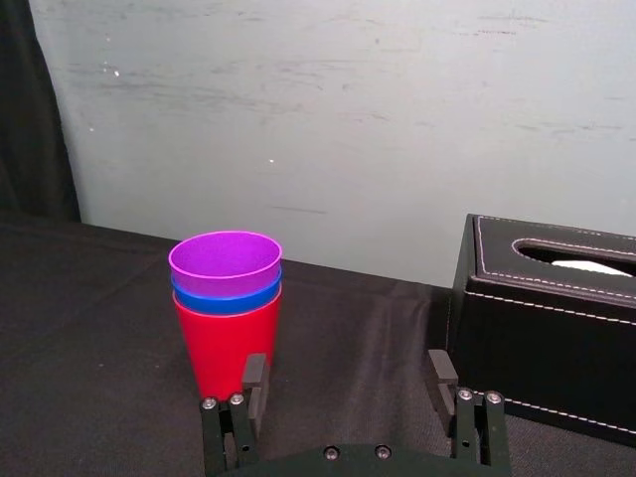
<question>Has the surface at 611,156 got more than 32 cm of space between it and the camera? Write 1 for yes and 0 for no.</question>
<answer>1</answer>
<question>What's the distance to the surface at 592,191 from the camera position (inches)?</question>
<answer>Around 23.8 in.</answer>
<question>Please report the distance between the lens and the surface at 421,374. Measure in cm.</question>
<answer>Roughly 29.1 cm from the viewpoint.</answer>
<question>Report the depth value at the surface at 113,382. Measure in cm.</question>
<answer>Somewhere near 27.0 cm.</answer>
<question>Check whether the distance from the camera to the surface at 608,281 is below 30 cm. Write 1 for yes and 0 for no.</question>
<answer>1</answer>
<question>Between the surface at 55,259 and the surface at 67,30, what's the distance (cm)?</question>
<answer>It's about 55.9 cm.</answer>
